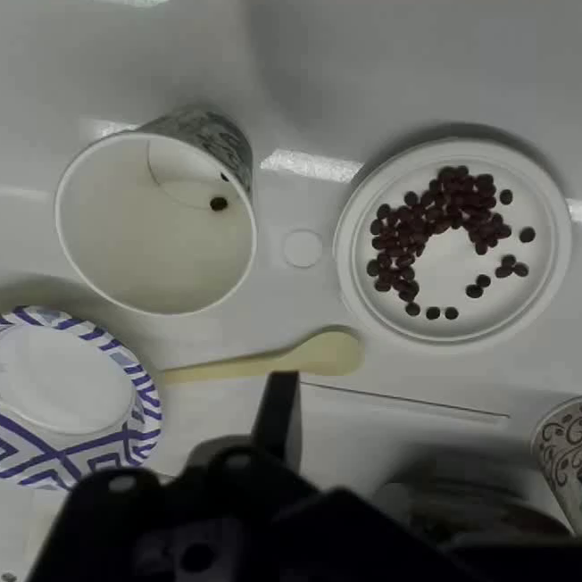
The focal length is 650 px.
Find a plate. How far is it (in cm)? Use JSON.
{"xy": [557, 243], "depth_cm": 41.7}
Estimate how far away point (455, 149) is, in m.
0.382
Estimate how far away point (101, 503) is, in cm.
10.2
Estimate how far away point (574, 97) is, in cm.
37.6
